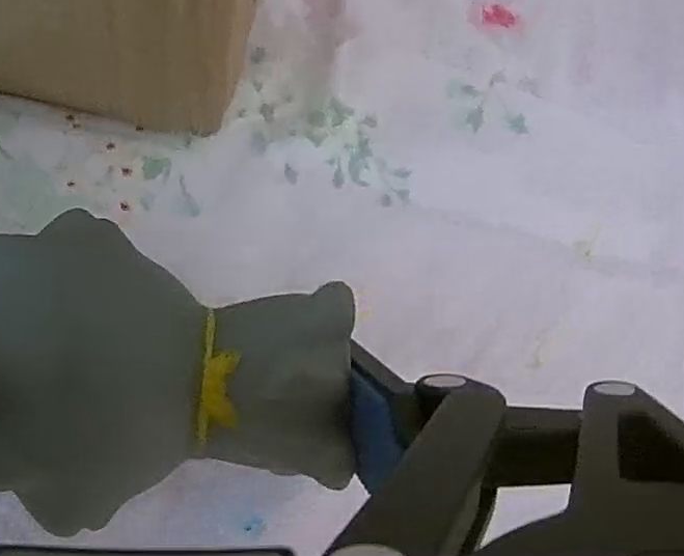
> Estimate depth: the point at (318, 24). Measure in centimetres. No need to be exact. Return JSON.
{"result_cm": 23}
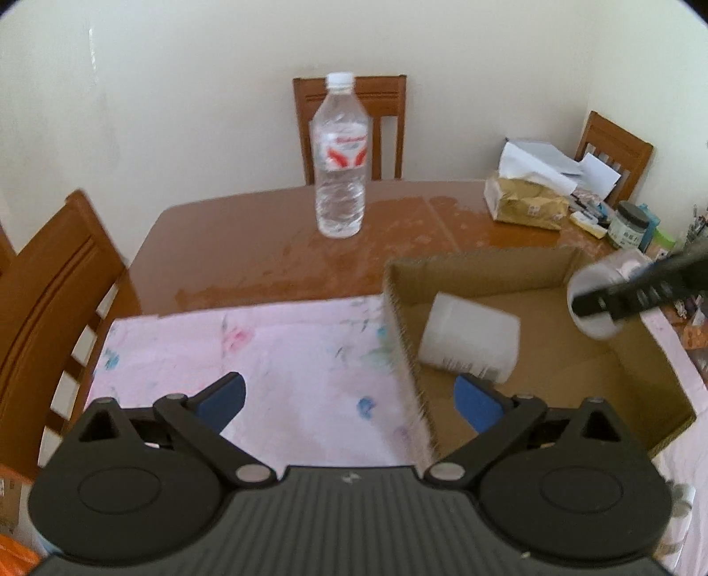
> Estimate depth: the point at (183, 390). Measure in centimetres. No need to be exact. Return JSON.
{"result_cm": 28}
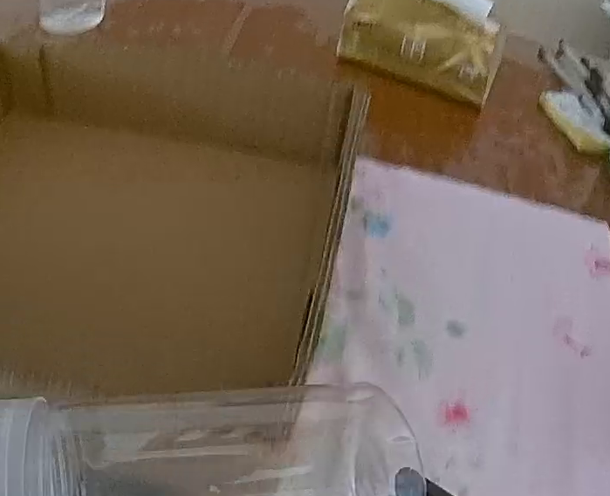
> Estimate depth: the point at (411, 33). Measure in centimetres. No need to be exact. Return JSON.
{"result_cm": 51}
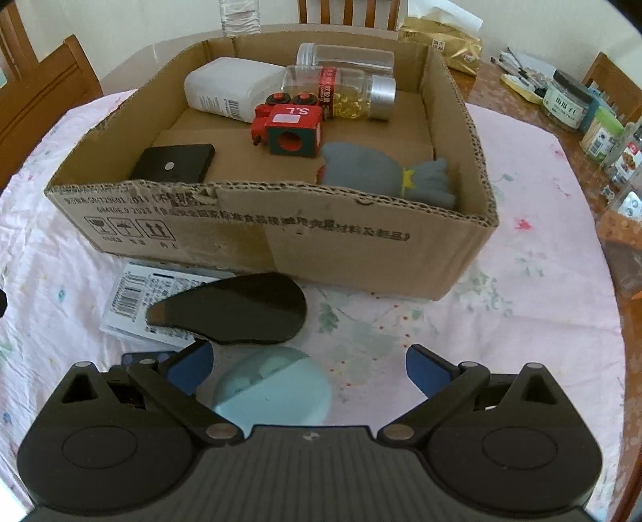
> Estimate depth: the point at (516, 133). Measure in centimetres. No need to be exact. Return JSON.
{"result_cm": 26}
